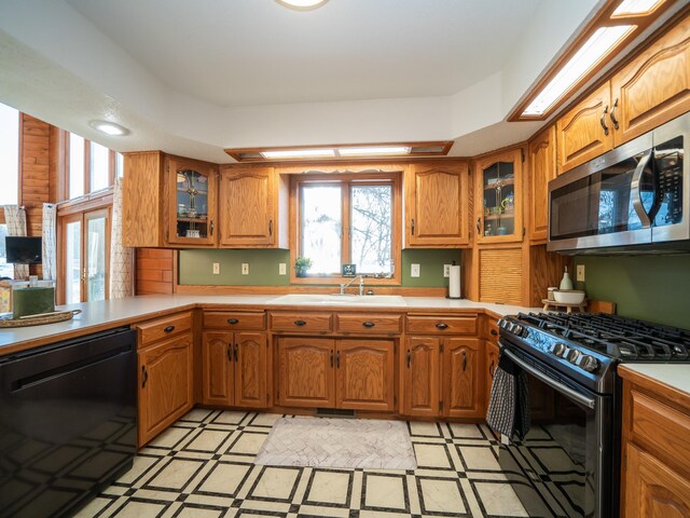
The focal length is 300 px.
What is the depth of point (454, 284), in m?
2.68
